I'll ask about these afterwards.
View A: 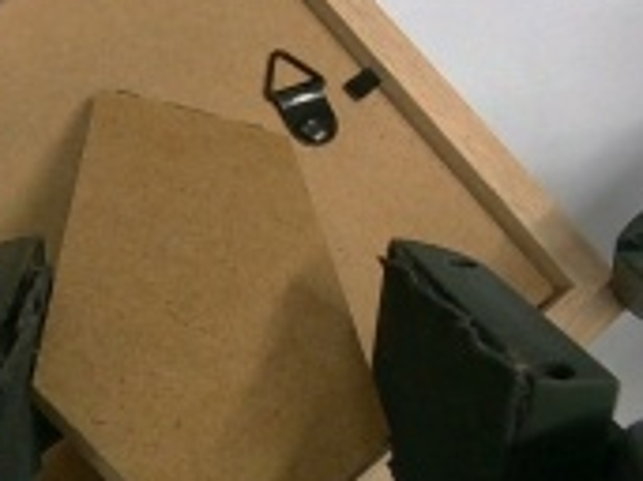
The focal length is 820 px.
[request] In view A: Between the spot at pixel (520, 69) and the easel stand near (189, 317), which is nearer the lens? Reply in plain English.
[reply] It's the easel stand near (189, 317).
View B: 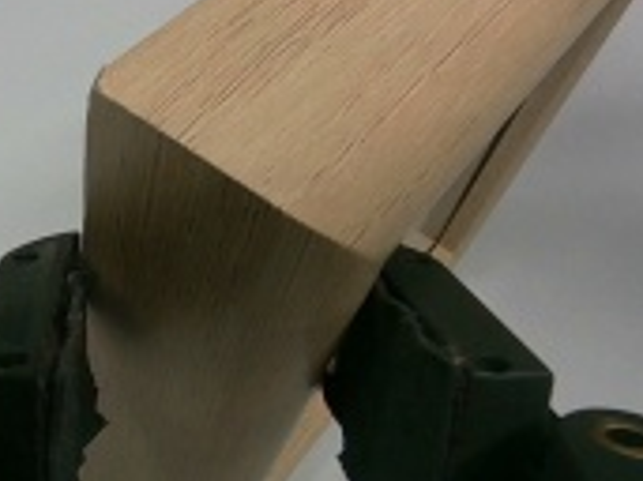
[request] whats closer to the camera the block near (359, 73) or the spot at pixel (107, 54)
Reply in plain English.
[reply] I'd say the block near (359, 73).
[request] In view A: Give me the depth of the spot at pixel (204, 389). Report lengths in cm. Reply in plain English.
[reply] Estimated at 8.9 cm.
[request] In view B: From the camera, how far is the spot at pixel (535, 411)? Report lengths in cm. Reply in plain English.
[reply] The depth is 6.9 cm.
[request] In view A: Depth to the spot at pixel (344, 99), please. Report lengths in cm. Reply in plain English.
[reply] Somewhere near 15.8 cm.
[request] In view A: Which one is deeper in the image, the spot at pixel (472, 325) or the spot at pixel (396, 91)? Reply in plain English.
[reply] The spot at pixel (396, 91).
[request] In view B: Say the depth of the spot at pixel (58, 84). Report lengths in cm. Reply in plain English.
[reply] Roughly 24.7 cm.
